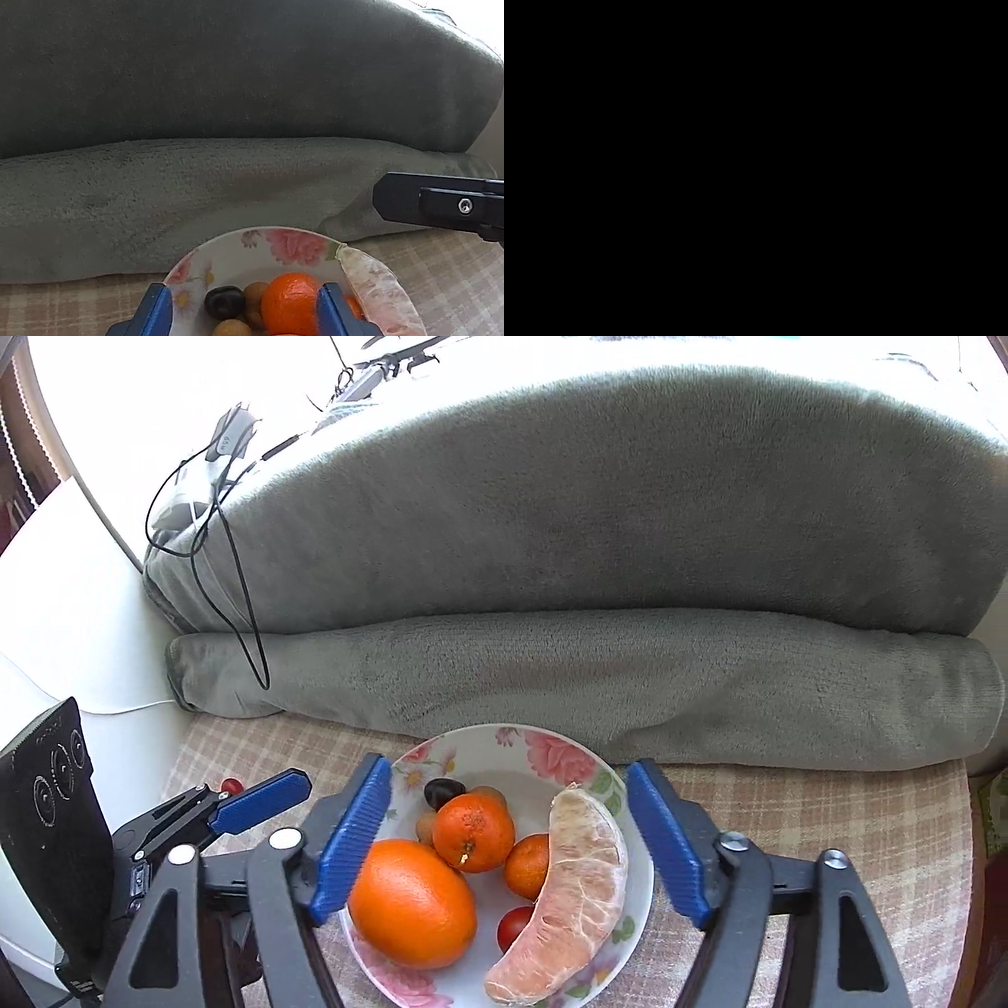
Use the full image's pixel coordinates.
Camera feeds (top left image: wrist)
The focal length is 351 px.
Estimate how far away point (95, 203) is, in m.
0.19
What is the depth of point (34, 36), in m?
0.15
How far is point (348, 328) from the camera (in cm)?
8.9
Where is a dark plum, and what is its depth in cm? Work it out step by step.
Position in the image: (223, 301)
Edges: (204, 306), (246, 299)
Apparent size = √((246 − 204)² + (306 − 299)²) = 43 px
Physical size ≈ 2.4 cm
Depth = focal length × physical size ÷ apparent size = 351 × 2.4 ÷ 43 = 19.6 cm
